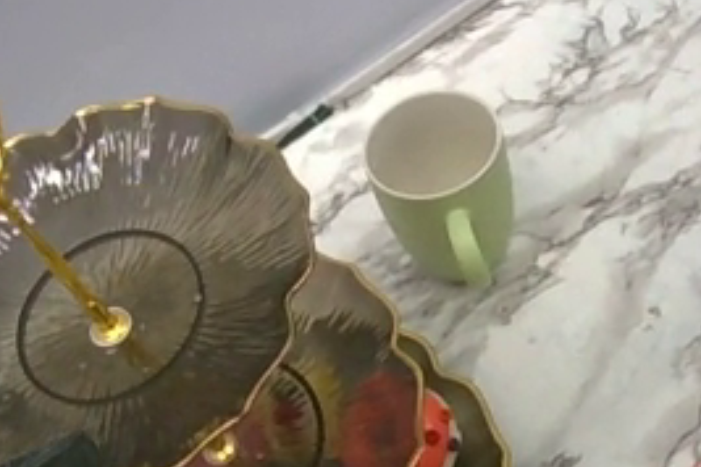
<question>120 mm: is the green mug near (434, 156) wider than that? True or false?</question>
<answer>false</answer>
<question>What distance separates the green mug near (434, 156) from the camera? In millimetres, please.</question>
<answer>624 mm</answer>
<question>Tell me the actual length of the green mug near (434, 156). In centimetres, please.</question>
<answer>11.1 cm</answer>
